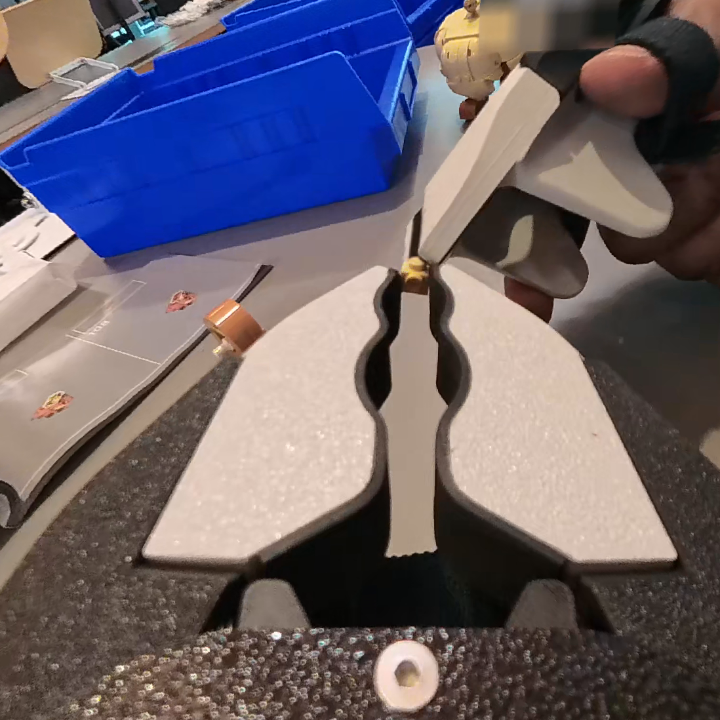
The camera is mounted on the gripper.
Q: How far from the camera would you say the point at (687, 33) is?
A: around 4.9 inches
Q: Which sits closer to the camera, the point at (692, 703) or the point at (674, 227), in this frame?
A: the point at (692, 703)
Q: Please determine how far apart the point at (409, 559) and the point at (692, 703) are.
A: around 5.7 inches
